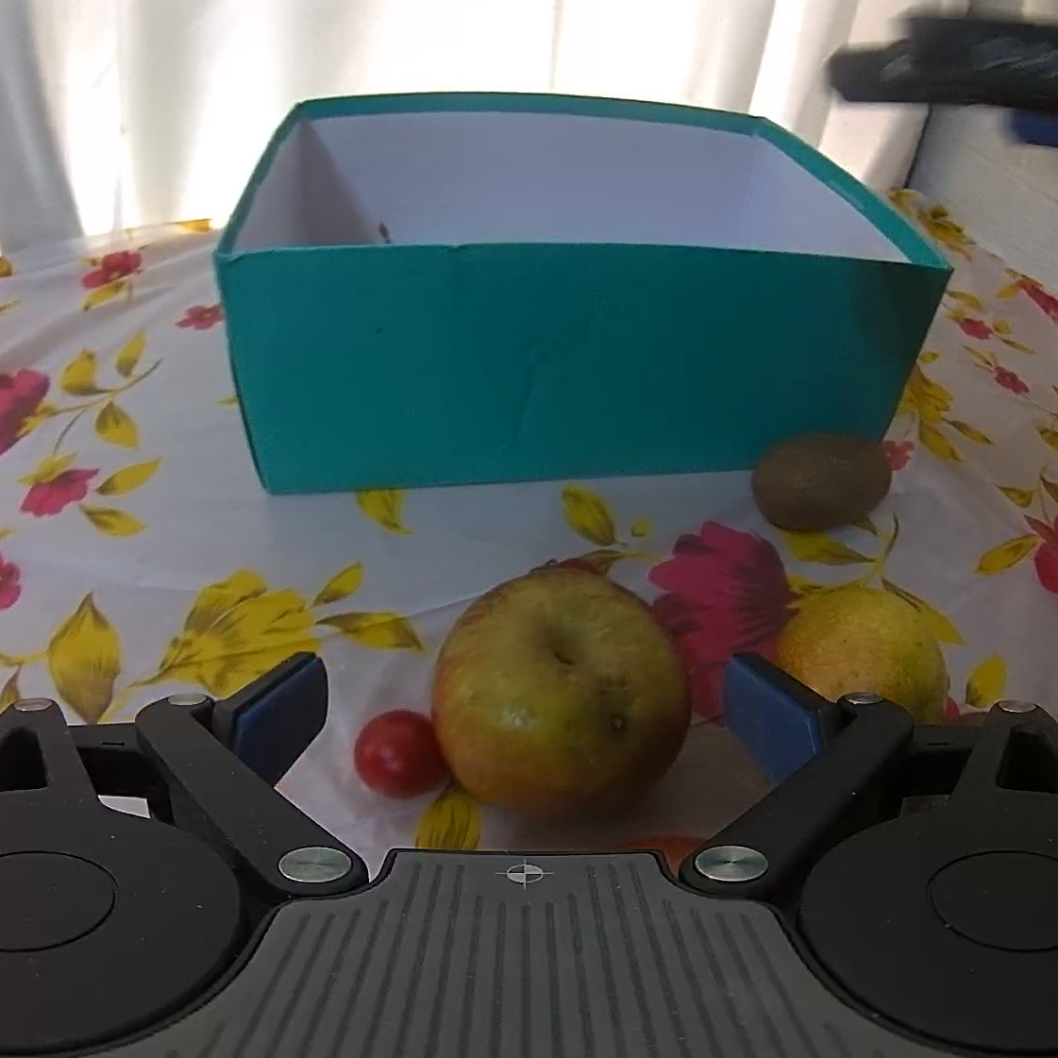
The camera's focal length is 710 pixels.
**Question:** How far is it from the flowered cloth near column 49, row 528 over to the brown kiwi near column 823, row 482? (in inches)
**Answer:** 12.7 in

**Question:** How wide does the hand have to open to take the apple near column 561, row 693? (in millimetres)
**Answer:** 66 mm

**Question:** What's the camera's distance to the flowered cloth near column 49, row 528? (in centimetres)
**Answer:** 25.5 cm

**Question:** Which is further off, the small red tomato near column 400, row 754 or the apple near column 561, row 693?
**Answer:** The small red tomato

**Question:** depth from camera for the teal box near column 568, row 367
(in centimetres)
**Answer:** 25.2 cm

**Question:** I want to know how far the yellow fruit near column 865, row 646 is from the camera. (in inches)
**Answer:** 7.3 in

